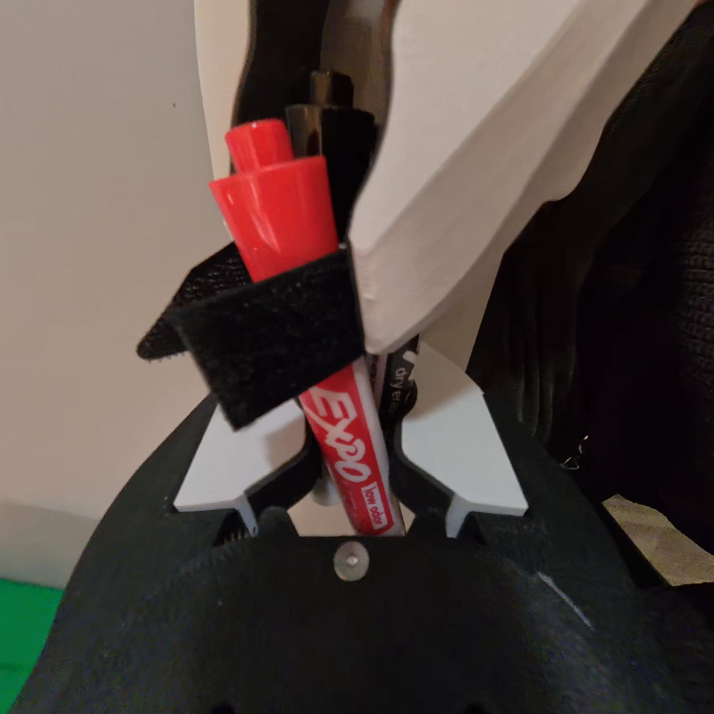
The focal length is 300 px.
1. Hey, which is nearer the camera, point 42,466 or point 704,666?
It's point 704,666.
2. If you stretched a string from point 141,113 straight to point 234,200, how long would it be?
roughly 5.9 inches
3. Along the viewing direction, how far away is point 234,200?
It's about 1.8 inches away.
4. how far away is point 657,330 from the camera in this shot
The depth is 6.7 inches.
